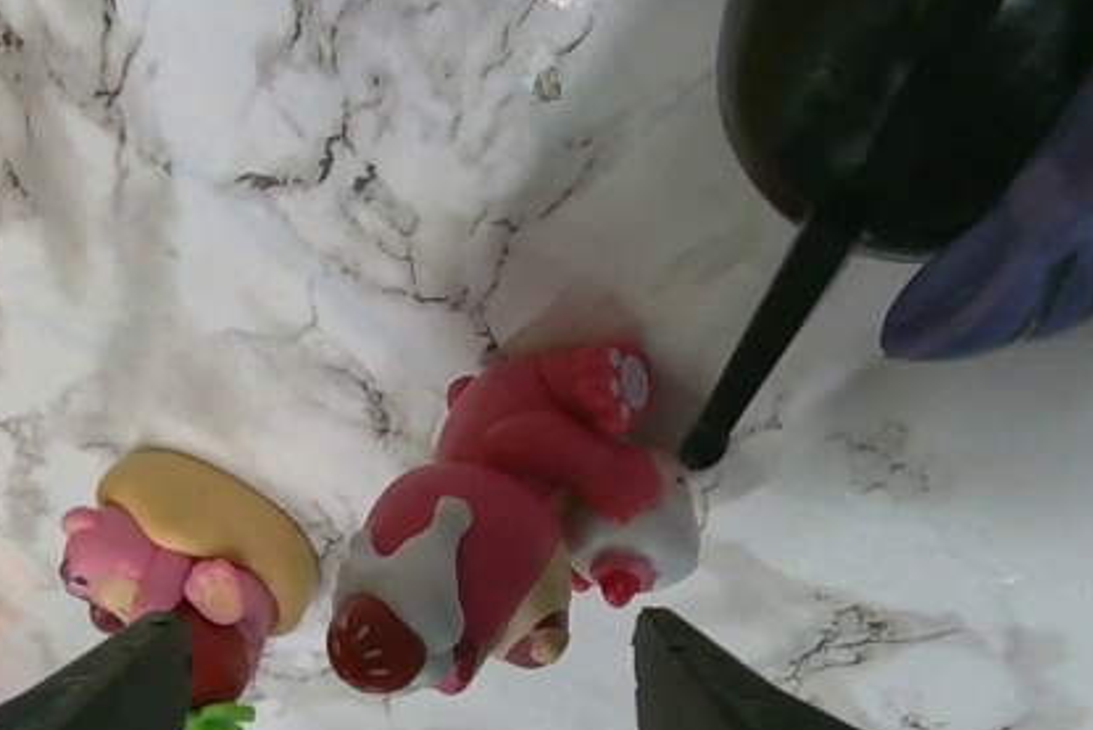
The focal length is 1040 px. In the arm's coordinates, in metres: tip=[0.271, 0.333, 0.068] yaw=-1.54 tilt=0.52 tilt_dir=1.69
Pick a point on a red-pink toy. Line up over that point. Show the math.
Red-pink toy: pixel (454, 575)
Going straight down, the gripper lands at: (567, 404)
Error right in the picture ≈ 0.005 m (measured parallel to the ground, though from here the point appears left of the landing spot)
Error up in the picture ≈ 0.015 m (measured parallel to the ground, though from here the point appears below the landing spot)
Picture right, in the arm's axes = (cos(yaw), sin(yaw)) = (cos(-1.54), sin(-1.54)) = (0.031, -1.000)
Picture up, in the arm's axes = (-sin(yaw), cos(yaw)) = (1.000, 0.031)
Move = error right · picture right + error up · picture up = 0.005 · (0.031, -1.000) + 0.015 · (1.000, 0.031) = (0.015, -0.005) m
New position = tip + move = (0.271, 0.333) + (0.015, -0.005) = (0.286, 0.328) m
Distance to move = √(0.015² + (-0.005)²) = 0.016 m
Lined up to begin with (within 0.02 m)? 0.016 < 0.02, so yes
